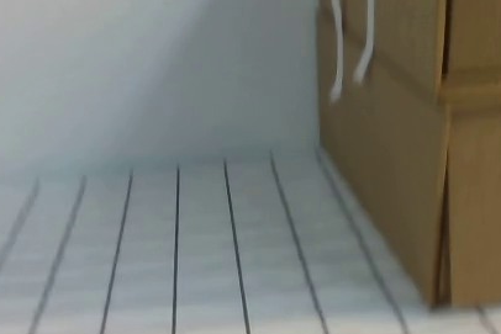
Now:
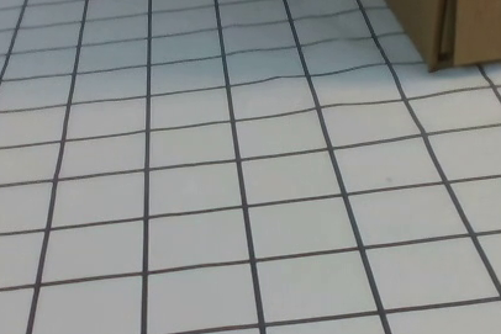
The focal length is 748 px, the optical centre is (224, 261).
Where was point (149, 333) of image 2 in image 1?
out of view
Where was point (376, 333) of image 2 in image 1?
out of view
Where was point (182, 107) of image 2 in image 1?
out of view
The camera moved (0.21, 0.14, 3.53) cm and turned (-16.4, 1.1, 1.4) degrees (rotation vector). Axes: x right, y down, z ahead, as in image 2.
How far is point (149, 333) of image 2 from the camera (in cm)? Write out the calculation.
In image 1: out of view, so can't triangulate
Estimated depth ≈ 30.6 cm
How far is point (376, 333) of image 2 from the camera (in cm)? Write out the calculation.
In image 1: out of view, so can't triangulate
Estimated depth ≈ 29.2 cm
